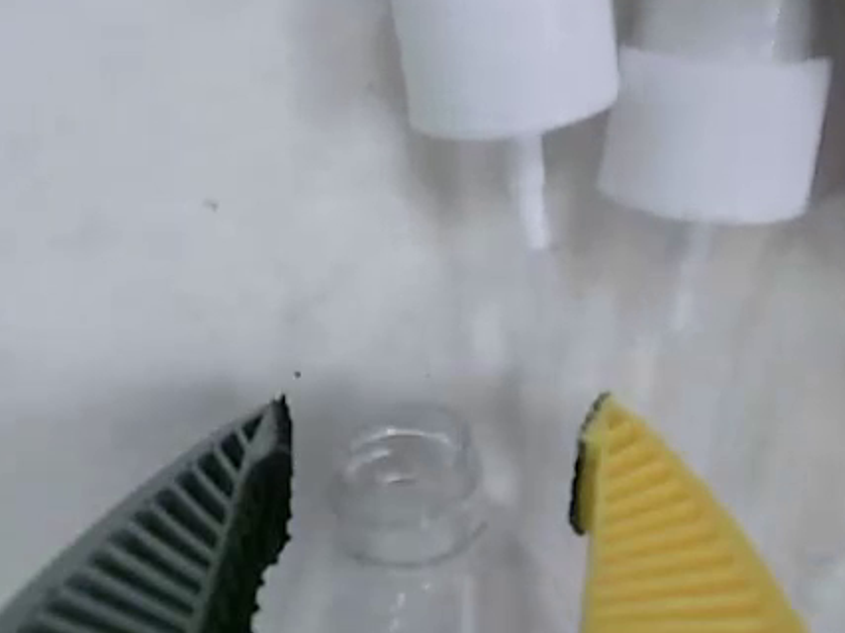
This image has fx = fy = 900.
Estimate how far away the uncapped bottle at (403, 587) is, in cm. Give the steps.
Actual size ~ 4.2 cm
Opposite edges: (319, 587), (539, 587)
Size in pixels = 539 - 319 = 220 px
Depth = focal length * actual size / size in pixels = 900 * 4.2 / 220 = 17.2 cm
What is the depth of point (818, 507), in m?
0.159
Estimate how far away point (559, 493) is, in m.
0.160
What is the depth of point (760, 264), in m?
0.138
